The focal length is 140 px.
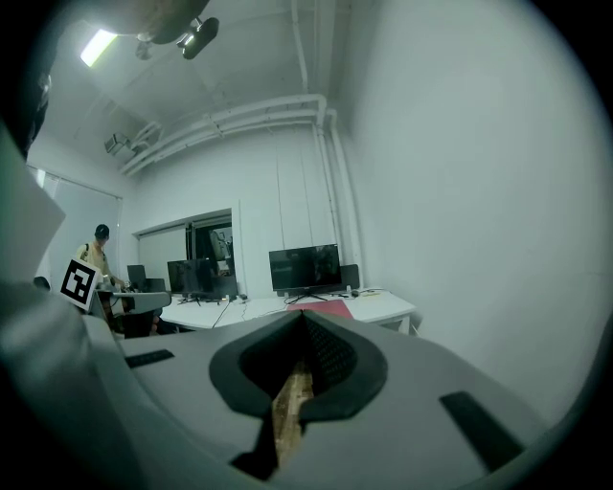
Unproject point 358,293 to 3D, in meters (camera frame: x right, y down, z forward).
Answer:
(0.495, 0.479, 1.236)

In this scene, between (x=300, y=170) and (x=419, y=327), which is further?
(x=300, y=170)

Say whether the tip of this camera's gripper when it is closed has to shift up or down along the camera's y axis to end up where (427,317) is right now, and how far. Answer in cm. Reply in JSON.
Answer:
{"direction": "down", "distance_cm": 47.4}

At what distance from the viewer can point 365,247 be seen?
4.810 feet

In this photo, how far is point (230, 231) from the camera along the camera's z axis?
177.0 cm

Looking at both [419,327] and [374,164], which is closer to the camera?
[419,327]

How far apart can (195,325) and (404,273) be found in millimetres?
1630

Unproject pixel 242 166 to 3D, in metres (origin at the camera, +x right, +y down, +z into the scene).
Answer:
(-0.790, -0.963, 1.659)

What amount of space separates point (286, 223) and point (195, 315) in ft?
4.034

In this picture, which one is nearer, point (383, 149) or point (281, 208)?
point (383, 149)

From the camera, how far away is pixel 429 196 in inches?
27.71

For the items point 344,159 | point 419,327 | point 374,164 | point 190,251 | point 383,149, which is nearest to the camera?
point 419,327

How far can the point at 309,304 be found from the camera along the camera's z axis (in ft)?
3.684

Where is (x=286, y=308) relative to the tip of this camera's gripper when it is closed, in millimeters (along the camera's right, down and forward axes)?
(-133, 485, 978)

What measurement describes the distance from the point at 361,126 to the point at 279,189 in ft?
3.930

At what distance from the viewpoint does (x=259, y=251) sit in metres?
1.544

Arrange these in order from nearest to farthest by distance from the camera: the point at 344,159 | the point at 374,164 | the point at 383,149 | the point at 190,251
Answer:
the point at 383,149 < the point at 374,164 < the point at 344,159 < the point at 190,251

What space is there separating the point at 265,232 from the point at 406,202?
135.7 cm

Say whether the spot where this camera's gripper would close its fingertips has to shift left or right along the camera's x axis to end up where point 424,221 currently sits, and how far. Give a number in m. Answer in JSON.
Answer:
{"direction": "right", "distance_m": 0.784}

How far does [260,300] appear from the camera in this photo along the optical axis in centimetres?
136.5

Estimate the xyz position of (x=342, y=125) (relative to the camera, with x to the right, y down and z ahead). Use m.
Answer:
(0.532, -1.617, 1.685)

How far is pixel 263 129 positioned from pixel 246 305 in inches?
87.70

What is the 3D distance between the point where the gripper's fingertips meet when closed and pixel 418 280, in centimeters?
115.3

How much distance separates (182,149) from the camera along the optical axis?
1.588 m

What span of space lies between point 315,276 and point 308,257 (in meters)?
0.173

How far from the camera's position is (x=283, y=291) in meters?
1.276

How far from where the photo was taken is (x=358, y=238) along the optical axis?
1.442m
